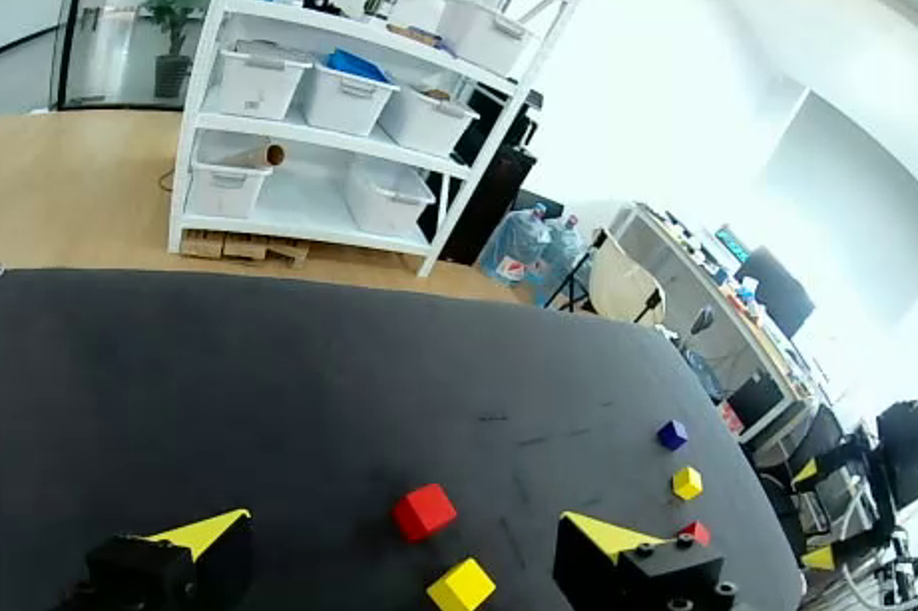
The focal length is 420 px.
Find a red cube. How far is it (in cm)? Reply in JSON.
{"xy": [427, 510], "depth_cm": 28.2}
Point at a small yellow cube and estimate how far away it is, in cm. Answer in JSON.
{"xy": [688, 484], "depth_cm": 44.2}
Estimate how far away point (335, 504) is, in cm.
28.8
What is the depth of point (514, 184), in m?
1.76
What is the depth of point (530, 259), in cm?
205.8
